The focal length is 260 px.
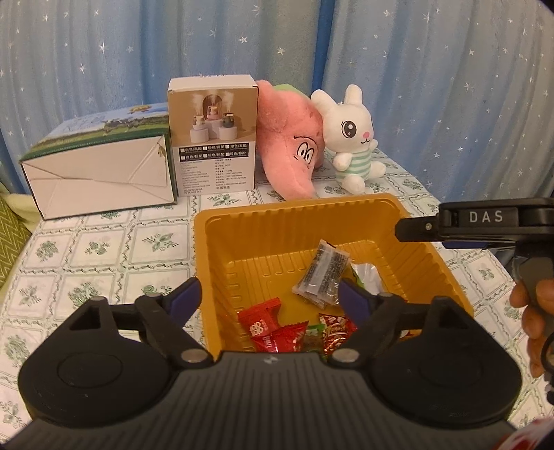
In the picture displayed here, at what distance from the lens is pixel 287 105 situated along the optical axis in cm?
40.1

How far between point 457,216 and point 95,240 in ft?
1.393

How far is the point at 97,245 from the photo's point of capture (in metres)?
0.314

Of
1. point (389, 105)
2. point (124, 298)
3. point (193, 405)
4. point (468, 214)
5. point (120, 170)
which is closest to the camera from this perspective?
point (193, 405)

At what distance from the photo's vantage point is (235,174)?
1.376 feet

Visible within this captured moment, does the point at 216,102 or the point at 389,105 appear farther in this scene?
the point at 389,105

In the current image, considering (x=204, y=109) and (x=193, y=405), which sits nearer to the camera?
(x=193, y=405)

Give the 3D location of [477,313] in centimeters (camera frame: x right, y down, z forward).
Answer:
(30.1, 13.7, 26.5)

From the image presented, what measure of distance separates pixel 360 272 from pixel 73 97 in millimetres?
858

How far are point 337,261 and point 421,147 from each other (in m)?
0.640

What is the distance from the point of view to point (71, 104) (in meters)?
0.555

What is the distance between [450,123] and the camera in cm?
62.5

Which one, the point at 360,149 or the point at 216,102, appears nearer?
the point at 216,102

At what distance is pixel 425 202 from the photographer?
0.457 m

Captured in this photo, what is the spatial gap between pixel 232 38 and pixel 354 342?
0.664m

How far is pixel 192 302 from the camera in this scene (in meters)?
0.120

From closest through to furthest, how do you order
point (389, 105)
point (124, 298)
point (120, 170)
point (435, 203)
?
point (124, 298)
point (120, 170)
point (435, 203)
point (389, 105)

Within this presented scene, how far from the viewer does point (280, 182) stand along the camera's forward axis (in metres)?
0.404

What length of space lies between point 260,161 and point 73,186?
34.2 cm

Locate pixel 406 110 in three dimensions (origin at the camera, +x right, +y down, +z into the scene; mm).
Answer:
(399, -319, 635)

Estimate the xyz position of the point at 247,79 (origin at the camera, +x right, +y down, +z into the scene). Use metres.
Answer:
(-0.036, -0.221, 0.365)

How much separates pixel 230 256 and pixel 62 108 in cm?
77.2

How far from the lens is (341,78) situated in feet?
1.737
